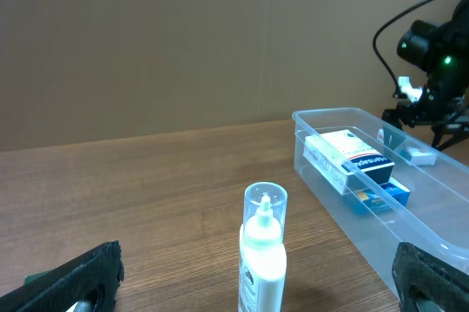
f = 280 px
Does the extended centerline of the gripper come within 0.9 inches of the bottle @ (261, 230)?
No
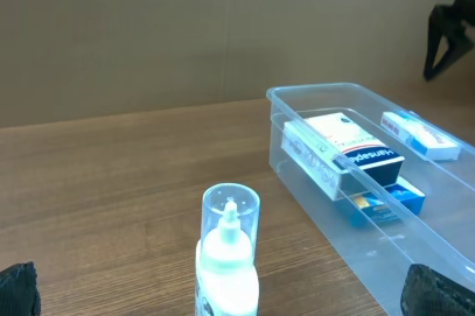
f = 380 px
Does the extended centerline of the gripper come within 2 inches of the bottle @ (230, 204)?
Yes
